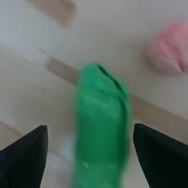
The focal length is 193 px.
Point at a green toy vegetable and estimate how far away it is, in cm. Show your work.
Location: (101, 130)
Opposite edges: (77, 133), (128, 135)
Apparent size = √((128 - 77)² + (135 - 133)²) = 51 px
Real size ≈ 2.5 cm
Distance = focal length · real size / apparent size = 193 · 2.5 / 51 = 9.5 cm
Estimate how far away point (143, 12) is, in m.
0.11
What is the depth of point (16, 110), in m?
0.12
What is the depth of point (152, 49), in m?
0.11
